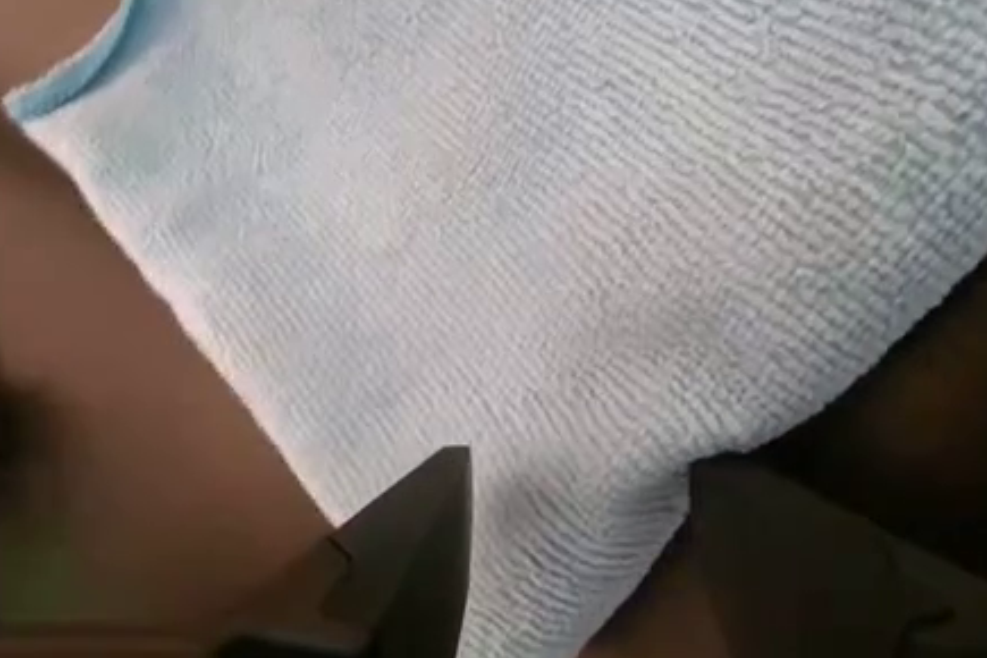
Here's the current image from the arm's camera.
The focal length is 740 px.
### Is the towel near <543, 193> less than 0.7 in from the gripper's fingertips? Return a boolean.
False

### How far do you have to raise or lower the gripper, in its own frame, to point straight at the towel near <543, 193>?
1.5 in up

